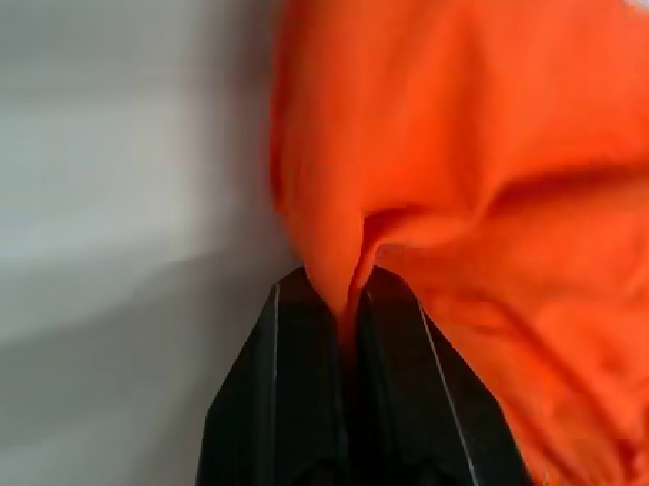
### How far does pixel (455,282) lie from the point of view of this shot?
0.103 metres

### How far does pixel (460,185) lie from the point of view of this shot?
0.099 metres

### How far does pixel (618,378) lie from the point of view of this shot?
0.129 metres

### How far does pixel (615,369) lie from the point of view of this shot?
0.128 metres

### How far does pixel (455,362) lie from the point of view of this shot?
0.070 metres

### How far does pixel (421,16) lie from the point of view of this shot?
0.088 metres

